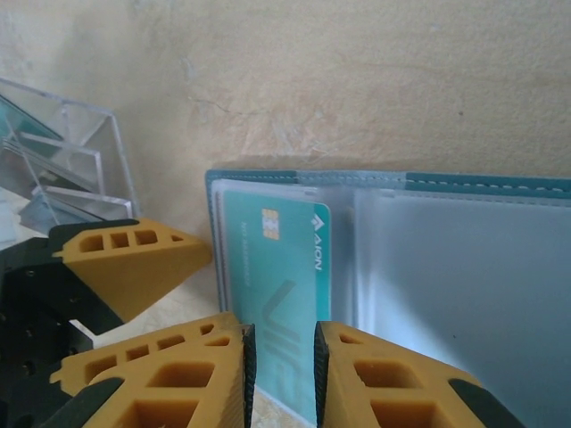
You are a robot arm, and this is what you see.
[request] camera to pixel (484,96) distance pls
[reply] 0.088 m.
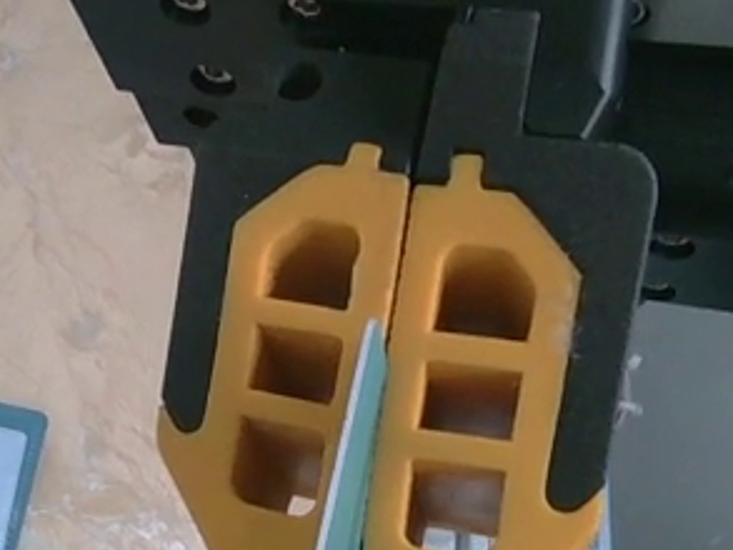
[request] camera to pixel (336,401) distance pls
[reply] 0.114 m.
